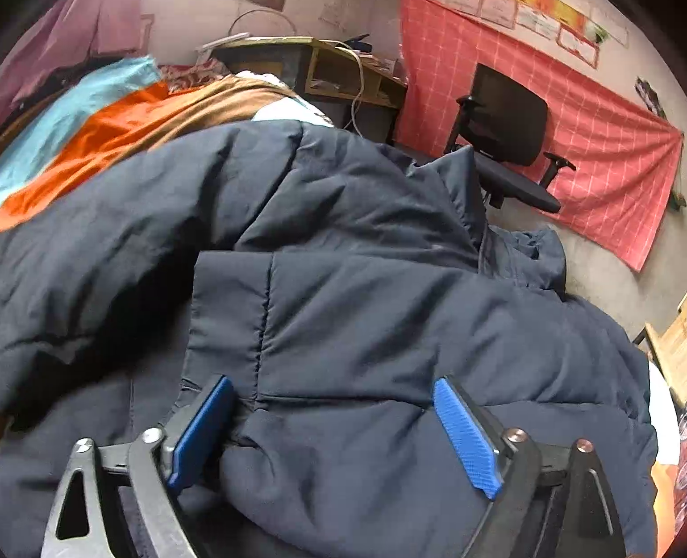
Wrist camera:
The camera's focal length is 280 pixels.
**At which pixel can you see the collar, and how far away, in centimetres? Return JSON.**
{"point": [459, 194], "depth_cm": 21.5}

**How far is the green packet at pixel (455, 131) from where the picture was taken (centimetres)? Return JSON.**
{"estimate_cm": null}

**Give the depth of the dark navy puffer jacket at pixel (360, 306) relative to the camera. Measure in centimetres. Return JSON.**
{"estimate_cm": 11.9}

**Find the depth of the spot at (132, 180). Measure in centimetres. Return JSON.**
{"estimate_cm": 13.1}

